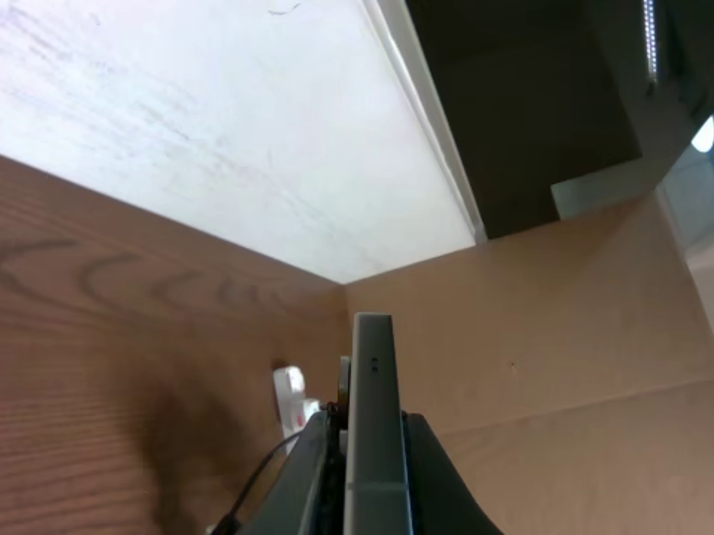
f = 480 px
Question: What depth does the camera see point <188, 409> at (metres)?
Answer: 0.589 m.

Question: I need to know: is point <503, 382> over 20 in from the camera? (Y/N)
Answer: Y.

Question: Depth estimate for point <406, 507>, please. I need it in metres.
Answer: 0.067 m.

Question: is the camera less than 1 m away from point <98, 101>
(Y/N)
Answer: Y.

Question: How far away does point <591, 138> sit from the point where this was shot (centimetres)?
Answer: 99.1 cm.

